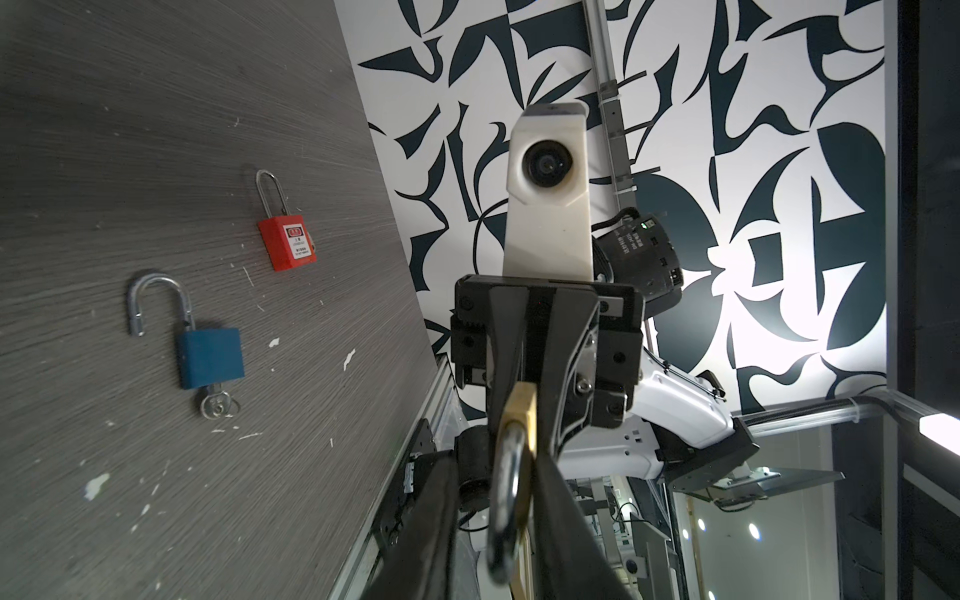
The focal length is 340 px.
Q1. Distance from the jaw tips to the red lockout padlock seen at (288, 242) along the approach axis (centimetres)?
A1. 23.6 centimetres

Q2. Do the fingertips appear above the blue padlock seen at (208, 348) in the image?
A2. no

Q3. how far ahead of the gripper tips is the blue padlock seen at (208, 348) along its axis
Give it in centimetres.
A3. 12.4 centimetres

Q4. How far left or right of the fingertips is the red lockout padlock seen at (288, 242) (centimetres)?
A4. 18.5 centimetres left

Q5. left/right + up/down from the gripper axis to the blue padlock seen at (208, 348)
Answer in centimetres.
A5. 18.8 centimetres left, 4.7 centimetres down

